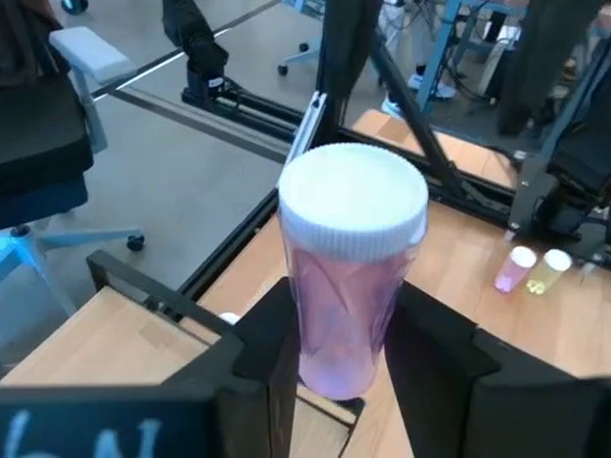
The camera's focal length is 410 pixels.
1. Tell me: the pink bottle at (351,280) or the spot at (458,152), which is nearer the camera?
The pink bottle at (351,280)
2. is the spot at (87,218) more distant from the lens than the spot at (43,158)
Yes
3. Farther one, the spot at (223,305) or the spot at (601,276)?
The spot at (601,276)
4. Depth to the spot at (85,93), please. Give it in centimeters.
109.8 centimeters
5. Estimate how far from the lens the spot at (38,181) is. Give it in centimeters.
94.5 centimeters
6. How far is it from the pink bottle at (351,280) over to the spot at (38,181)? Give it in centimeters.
108.4 centimeters
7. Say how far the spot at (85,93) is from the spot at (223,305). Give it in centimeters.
92.9 centimeters
